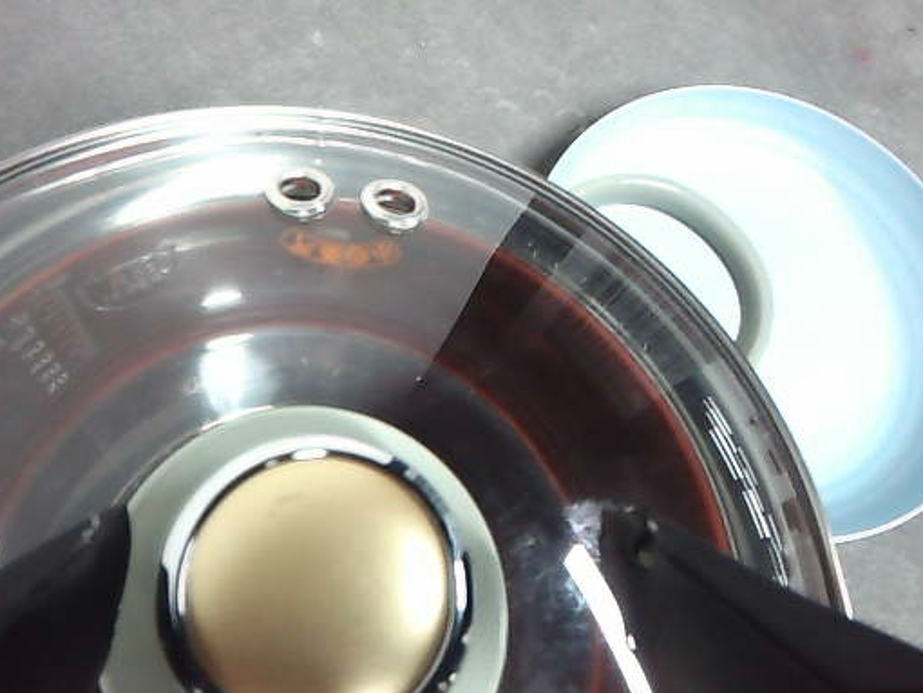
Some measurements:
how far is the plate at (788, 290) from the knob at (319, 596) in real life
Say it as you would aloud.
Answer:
thirty-two centimetres
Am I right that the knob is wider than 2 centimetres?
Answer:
yep
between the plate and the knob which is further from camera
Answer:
the plate
